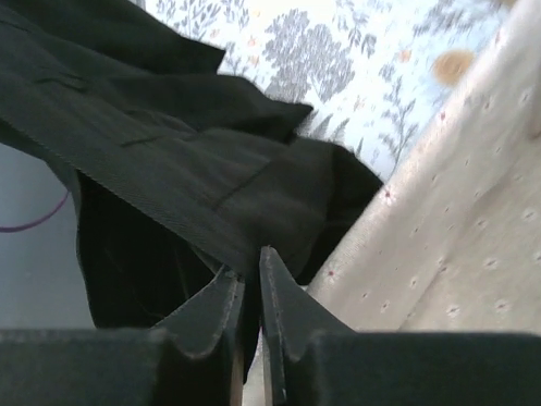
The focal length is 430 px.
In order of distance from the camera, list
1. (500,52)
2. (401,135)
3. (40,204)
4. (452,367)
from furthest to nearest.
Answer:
(40,204) → (401,135) → (500,52) → (452,367)

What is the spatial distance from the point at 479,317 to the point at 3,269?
0.62m

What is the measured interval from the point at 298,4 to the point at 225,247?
46.5 cm

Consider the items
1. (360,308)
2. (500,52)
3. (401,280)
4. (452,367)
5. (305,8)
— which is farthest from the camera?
(305,8)

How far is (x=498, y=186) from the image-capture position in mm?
350

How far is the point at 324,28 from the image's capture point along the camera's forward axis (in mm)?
496

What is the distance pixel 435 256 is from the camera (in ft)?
1.02

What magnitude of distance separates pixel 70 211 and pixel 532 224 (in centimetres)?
54.4

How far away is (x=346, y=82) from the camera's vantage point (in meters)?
0.46

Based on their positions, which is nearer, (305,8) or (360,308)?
(360,308)

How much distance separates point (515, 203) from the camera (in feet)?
1.12

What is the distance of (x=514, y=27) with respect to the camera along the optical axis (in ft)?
0.69

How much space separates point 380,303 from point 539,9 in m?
0.18

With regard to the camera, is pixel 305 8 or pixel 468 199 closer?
pixel 468 199

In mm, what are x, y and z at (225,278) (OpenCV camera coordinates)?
(-13, 21, 120)

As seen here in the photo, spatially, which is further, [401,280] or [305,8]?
[305,8]

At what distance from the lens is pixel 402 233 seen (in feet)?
0.76

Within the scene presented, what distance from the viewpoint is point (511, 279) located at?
327mm

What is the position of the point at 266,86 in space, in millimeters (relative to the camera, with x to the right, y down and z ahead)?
(-6, -137, 505)

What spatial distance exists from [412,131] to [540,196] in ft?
0.41

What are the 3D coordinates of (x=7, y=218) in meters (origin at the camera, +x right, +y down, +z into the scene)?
(-0.410, 0.024, 0.649)

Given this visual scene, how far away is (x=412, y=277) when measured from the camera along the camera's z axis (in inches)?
11.62

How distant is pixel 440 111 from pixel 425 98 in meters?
0.22
